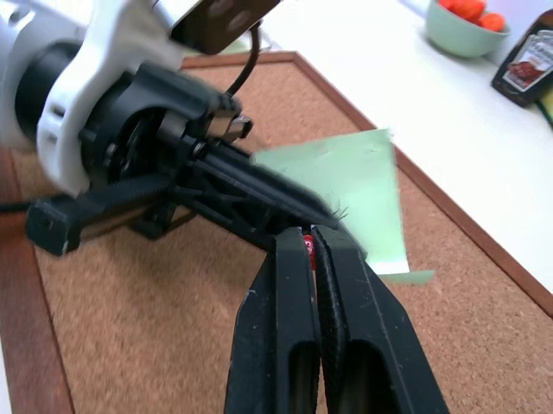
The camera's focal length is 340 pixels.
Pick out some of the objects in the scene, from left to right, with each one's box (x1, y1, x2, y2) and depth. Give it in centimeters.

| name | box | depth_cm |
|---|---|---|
| brown cork board | [0, 53, 553, 414] | 15.5 |
| light green paper | [252, 129, 433, 284] | 13.5 |
| light green bowl | [426, 0, 510, 58] | 51.2 |
| orange vegetable | [478, 13, 505, 32] | 52.7 |
| dark brown sauce bottle | [492, 9, 553, 107] | 46.5 |

